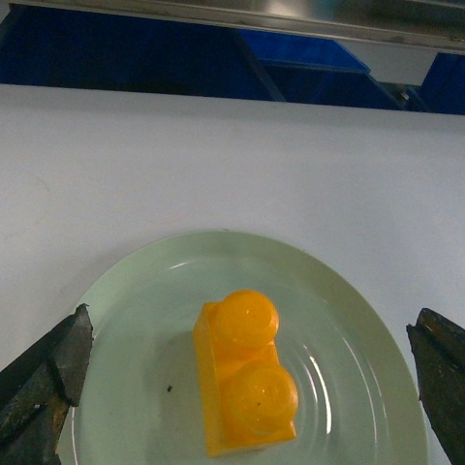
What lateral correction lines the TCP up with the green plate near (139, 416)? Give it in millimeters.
left: 45 millimeters
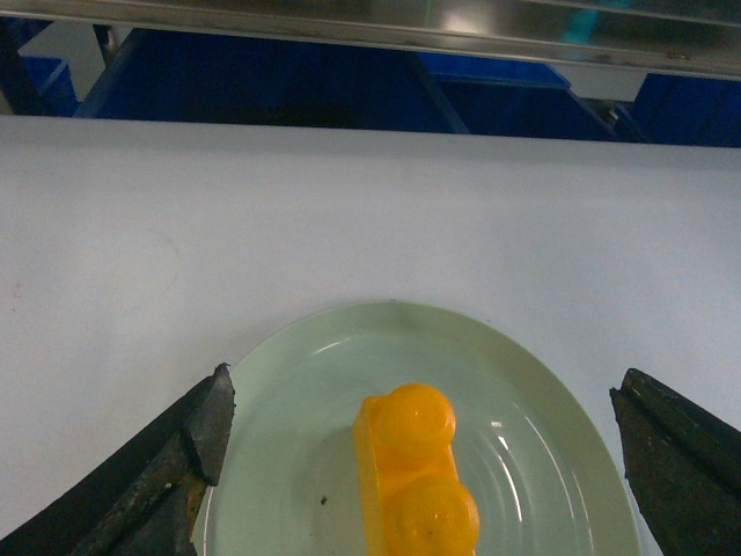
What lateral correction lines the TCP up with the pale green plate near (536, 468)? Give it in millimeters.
right: 62 millimeters
